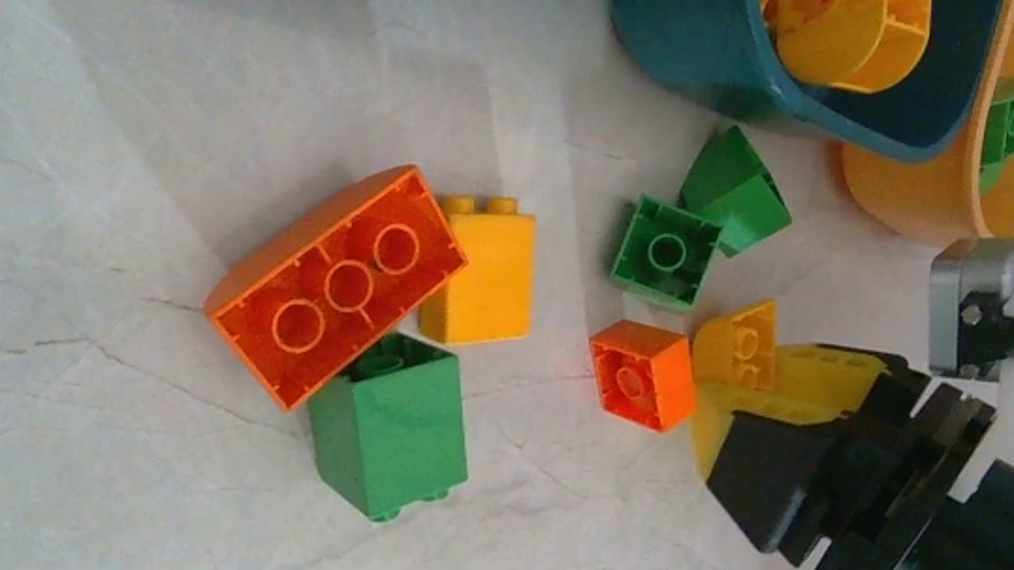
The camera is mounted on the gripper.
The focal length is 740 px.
Teleop here, how wide is the orange lego at (337, 277) so I can set the jaws in inches? Just the number.
1.4
How far does the orange lego at (337, 277) extend at its longest in inches? Just the number.
2.5
Could you figure out which of the yellow lego at (484, 305) and the green brick at (388, 431) is farther away?
yellow lego
How far away does the orange lego at (337, 277) sit from the point where this was shot in inches? Just the number.
7.4
